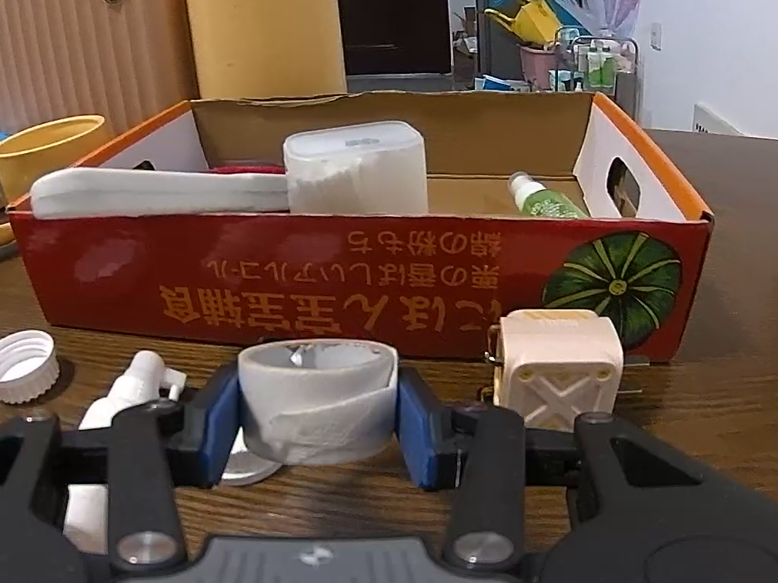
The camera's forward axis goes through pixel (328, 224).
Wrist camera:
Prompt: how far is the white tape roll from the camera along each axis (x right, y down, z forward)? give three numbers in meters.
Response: [0.000, 0.032, 0.114]

